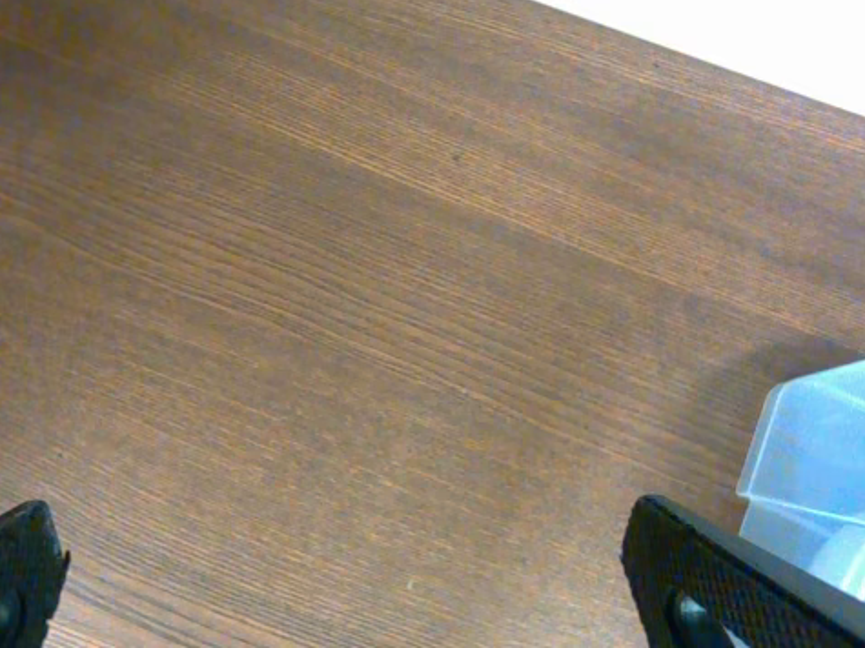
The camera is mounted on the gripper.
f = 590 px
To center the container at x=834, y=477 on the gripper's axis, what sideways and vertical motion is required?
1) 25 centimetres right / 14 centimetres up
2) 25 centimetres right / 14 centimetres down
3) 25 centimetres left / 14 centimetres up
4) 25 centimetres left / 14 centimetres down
2
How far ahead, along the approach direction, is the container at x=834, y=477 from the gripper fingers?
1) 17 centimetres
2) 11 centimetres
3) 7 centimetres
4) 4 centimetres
1
